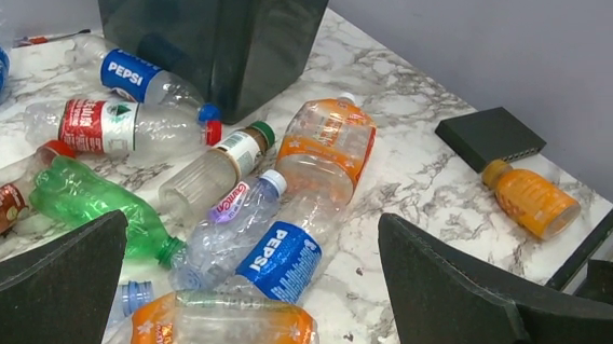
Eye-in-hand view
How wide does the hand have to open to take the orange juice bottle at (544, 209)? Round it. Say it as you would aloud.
seven centimetres
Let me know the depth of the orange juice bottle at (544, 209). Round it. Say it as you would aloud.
fifty-three centimetres
